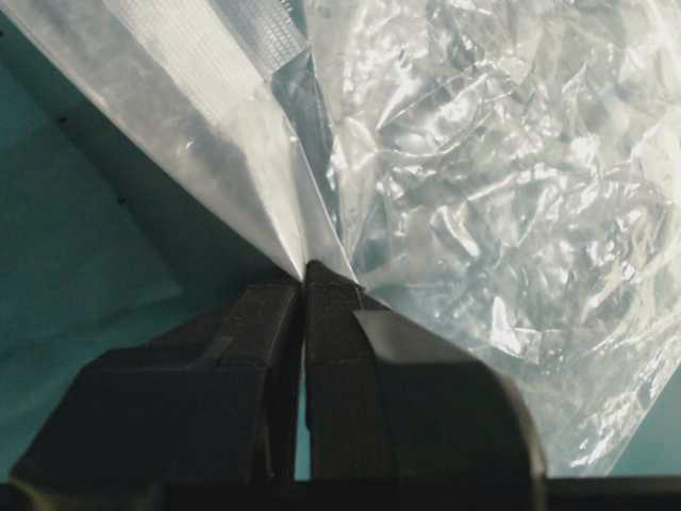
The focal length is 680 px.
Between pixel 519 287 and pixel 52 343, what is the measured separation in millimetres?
123

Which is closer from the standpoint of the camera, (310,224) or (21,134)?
(21,134)

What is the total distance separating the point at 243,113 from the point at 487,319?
8.6cm

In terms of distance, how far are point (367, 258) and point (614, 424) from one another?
0.339ft

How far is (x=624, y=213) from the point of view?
0.662 ft

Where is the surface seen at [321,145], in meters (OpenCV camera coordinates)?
(-0.002, -0.026, 0.166)

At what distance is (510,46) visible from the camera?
7.20 inches

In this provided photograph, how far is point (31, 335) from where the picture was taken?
5.07 inches

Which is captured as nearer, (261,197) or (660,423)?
(261,197)

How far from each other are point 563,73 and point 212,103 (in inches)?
3.97

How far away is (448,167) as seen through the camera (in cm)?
17.9

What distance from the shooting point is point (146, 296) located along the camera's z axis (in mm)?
142

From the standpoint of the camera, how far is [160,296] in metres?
0.15

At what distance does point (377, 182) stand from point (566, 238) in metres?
0.06

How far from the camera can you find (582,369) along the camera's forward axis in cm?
20.2

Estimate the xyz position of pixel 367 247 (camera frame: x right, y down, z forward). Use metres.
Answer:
(0.010, -0.001, 0.171)

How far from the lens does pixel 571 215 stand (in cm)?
19.5

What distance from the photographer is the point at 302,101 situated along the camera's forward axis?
16.4cm

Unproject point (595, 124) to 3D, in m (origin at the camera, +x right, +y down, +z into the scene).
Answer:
(0.077, -0.037, 0.195)

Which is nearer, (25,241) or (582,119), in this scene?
(25,241)

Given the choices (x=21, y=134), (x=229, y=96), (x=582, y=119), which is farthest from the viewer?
(x=582, y=119)

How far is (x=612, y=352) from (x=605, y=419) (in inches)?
0.83

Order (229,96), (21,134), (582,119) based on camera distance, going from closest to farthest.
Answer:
(21,134) → (229,96) → (582,119)
